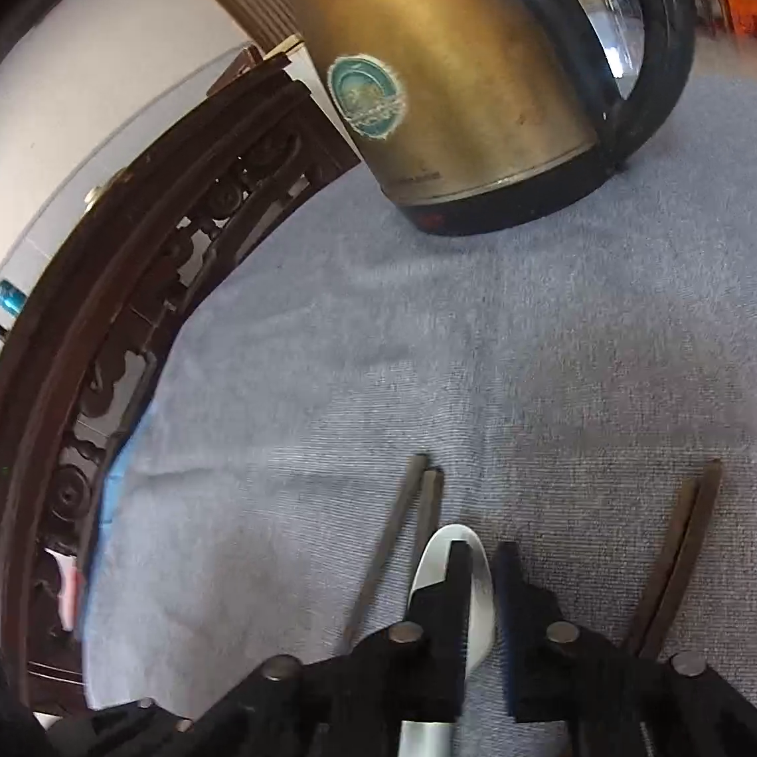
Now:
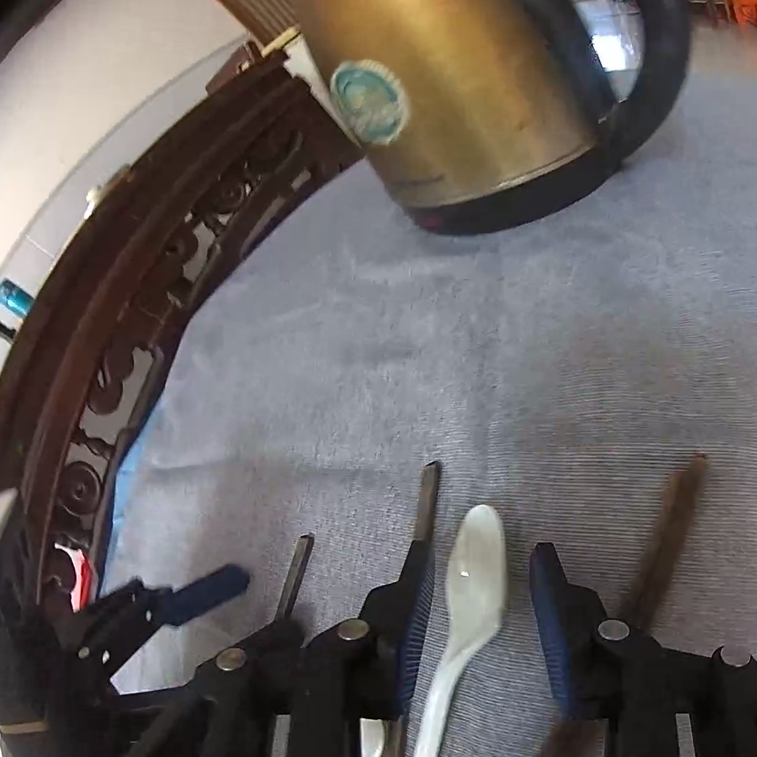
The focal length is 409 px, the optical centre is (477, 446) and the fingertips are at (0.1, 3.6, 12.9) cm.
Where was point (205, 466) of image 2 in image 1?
[193, 472]
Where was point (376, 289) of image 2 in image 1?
[370, 292]
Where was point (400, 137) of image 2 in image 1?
[397, 132]
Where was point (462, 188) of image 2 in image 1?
[460, 185]
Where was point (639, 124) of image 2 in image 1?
[641, 121]
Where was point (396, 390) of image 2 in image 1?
[389, 394]
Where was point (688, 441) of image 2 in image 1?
[701, 445]
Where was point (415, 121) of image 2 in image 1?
[412, 116]
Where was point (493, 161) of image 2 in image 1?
[492, 157]
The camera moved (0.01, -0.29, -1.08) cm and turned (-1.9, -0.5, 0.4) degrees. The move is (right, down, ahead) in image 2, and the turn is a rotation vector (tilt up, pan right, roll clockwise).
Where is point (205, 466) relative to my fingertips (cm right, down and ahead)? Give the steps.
In image 1: (193, 472)
Lens distortion: too large to triangulate
Estimated depth ≈ 24.8 cm
Right of the camera ≈ -19.7 cm
Down from the camera ≈ 1.5 cm
Offset = (right, down, depth) − fingertips = (-19.7, 1.5, 24.8) − (0.1, 3.6, 12.9) = (-19.8, -2.1, 11.9) cm
Between the fingers? no
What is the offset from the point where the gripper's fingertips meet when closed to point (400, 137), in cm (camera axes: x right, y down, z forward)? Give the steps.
In image 1: (397, 132)
Lens distortion: too large to triangulate
Estimated depth ≈ 15.5 cm
Right of the camera ≈ -3.7 cm
Down from the camera ≈ -15.1 cm
Offset = (right, down, depth) − fingertips = (-3.7, -15.1, 15.5) − (0.1, 3.6, 12.9) = (-3.8, -18.7, 2.6) cm
Between the fingers? no
